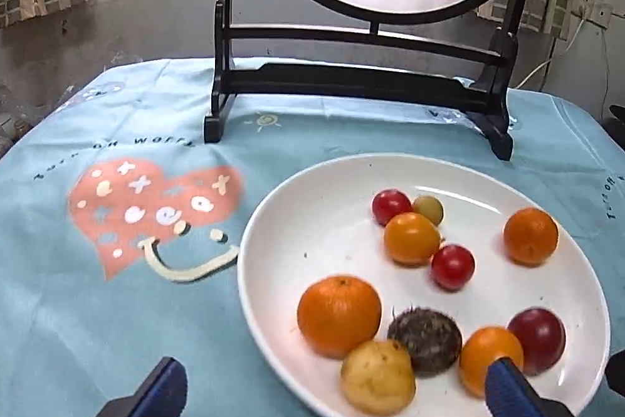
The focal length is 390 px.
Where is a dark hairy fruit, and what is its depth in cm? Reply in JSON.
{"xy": [425, 342], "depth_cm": 20.2}
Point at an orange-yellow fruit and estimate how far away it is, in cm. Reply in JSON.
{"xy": [411, 238], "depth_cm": 25.7}
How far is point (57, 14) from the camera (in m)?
0.753
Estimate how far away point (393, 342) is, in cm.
18.9
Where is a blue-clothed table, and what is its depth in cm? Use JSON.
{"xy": [40, 356], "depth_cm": 18.3}
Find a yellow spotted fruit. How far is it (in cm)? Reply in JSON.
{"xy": [377, 378], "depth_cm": 17.2}
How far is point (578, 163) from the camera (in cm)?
43.3
